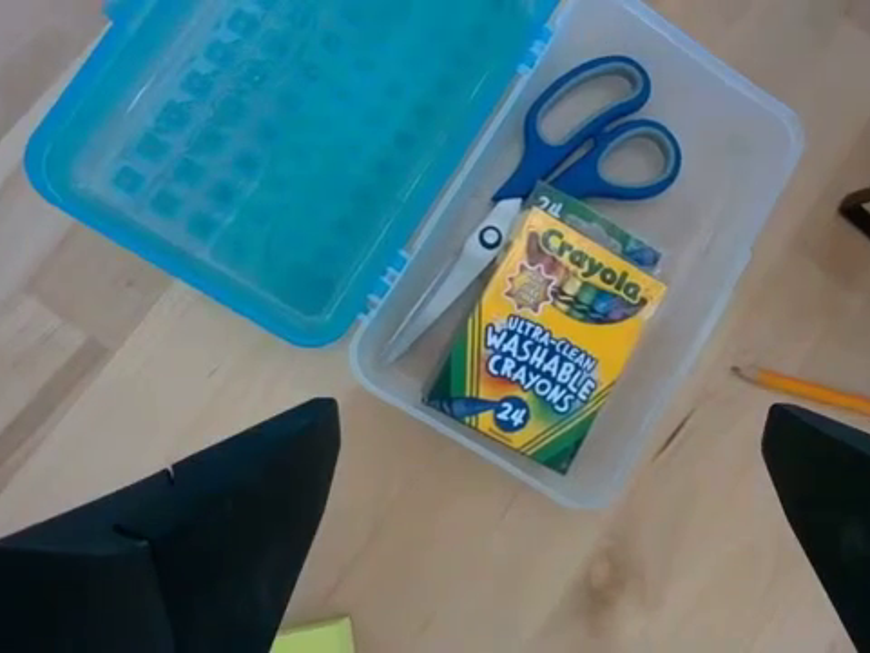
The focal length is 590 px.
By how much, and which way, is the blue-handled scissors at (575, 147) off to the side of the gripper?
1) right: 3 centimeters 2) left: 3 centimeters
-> 1
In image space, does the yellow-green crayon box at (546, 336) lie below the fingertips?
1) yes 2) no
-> 2
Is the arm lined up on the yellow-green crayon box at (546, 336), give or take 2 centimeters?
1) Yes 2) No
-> 2
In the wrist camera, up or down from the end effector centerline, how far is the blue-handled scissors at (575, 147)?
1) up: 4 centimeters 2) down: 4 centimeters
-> 1
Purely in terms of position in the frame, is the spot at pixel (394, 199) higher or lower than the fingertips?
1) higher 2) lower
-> 1
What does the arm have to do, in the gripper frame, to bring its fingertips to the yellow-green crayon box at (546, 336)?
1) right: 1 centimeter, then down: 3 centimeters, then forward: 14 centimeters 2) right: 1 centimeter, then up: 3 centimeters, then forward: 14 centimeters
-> 1
